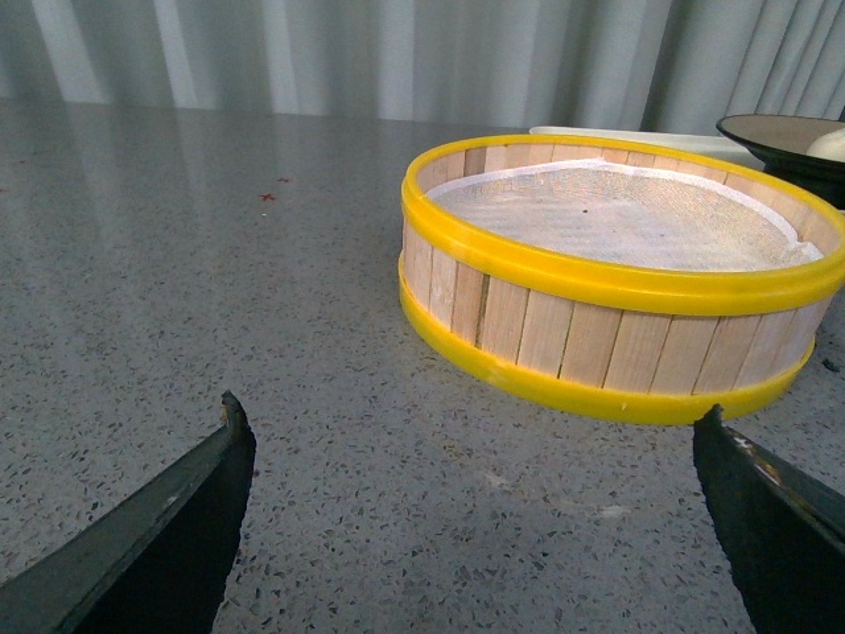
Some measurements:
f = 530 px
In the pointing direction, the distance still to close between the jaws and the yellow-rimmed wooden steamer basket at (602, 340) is 9 cm.
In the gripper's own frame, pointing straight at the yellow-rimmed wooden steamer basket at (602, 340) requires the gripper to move down.
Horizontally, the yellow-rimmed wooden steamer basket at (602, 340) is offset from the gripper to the right.
